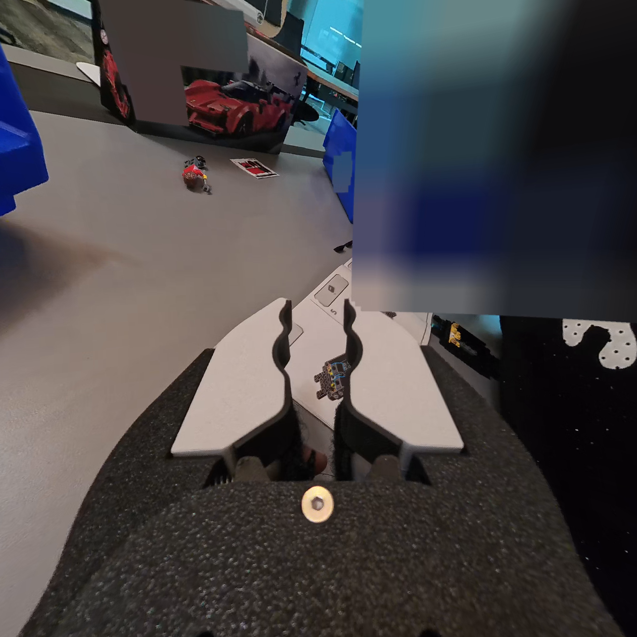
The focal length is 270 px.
What's the depth of the sticker sheet at (x=254, y=168) in this frame? A rough figure will do. Reply in plain English. Close to 428 millimetres.
What's the depth of the dark brick assembly at (x=332, y=379) in this frame? A rough figure will do. Reply in plain English. Close to 203 millimetres.
What's the depth of the grey table at (x=138, y=275) in this frame? A rough figure will do. Reply in plain English. Close to 192 millimetres.
